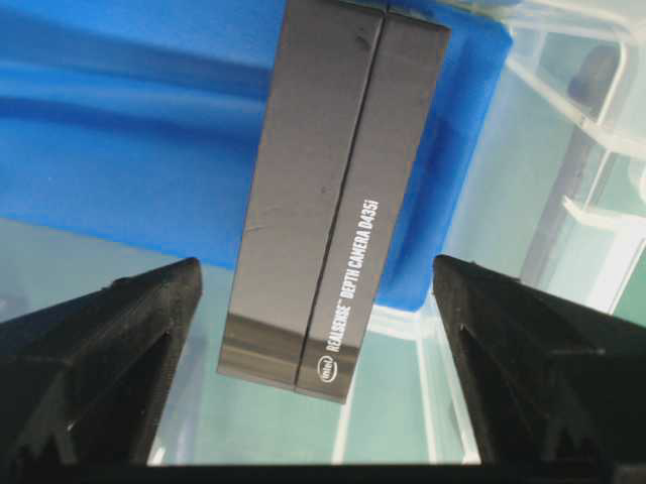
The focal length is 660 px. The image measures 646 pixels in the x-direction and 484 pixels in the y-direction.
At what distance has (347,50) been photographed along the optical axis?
20.8 centimetres

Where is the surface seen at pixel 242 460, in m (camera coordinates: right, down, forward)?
(-0.049, 0.134, 0.419)

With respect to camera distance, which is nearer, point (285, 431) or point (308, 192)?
point (308, 192)

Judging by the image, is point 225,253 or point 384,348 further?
point 384,348

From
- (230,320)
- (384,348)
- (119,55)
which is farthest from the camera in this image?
(384,348)

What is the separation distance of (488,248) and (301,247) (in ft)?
0.282

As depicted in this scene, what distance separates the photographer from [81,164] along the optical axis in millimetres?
313

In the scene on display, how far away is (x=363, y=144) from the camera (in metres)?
0.218

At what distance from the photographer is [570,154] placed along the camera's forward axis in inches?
8.63

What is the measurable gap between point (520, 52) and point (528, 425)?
20.3 centimetres

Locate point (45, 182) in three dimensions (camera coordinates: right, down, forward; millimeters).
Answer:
(-133, -33, 318)

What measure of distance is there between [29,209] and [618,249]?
0.270m

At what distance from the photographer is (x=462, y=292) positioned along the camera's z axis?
0.444 ft

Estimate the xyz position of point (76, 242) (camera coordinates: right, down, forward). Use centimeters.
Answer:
(-12.2, -0.4, 32.8)

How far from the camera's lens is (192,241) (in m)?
0.323

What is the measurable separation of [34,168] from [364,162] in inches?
7.09

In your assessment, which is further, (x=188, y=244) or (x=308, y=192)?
(x=188, y=244)

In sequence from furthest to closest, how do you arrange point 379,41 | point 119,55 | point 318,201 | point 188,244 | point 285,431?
point 285,431 → point 188,244 → point 119,55 → point 318,201 → point 379,41

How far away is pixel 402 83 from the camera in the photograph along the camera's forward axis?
0.211 meters

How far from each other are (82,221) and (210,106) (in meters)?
0.089

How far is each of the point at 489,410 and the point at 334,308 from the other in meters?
0.119

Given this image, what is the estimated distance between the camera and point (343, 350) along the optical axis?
0.809 ft

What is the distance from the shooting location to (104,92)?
29.9 centimetres
